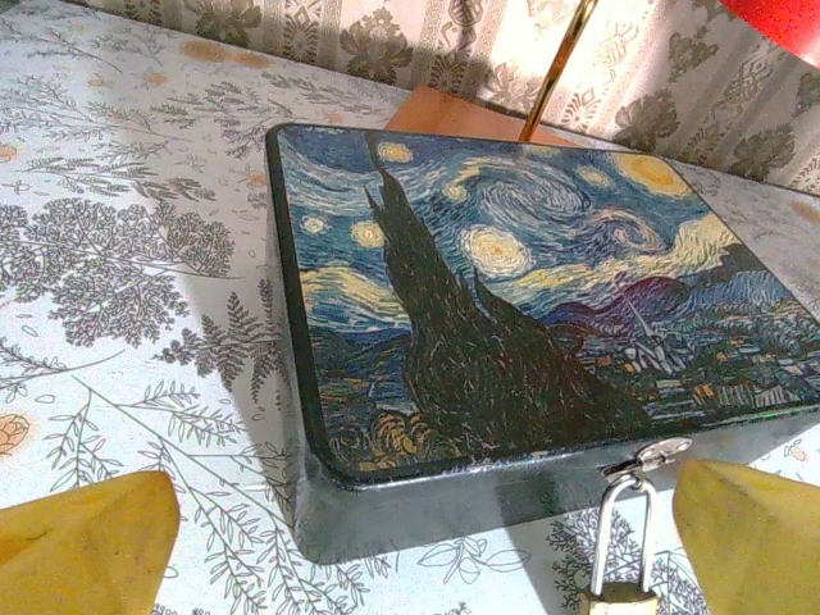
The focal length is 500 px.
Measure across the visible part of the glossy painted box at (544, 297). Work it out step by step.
Physical span: about 18.7 cm
Opposite edges: (530, 145), (564, 510)
Span in the image = sqrt((564 - 530)^2 + (510 - 145)^2) = 367 px
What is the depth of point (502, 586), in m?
0.205
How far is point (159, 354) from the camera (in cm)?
23.6
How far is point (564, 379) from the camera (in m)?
0.173
